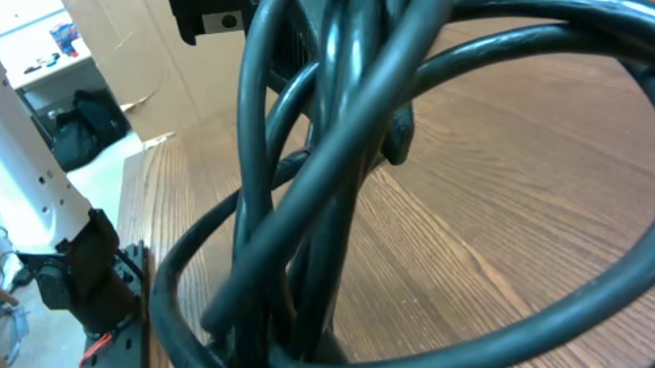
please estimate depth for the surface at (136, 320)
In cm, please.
~48.1 cm
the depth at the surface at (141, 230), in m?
~0.675 m
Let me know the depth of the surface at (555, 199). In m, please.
~0.496 m
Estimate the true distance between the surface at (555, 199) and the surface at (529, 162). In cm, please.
~7.6 cm
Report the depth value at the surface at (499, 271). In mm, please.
~438 mm
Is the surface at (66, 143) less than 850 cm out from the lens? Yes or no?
yes
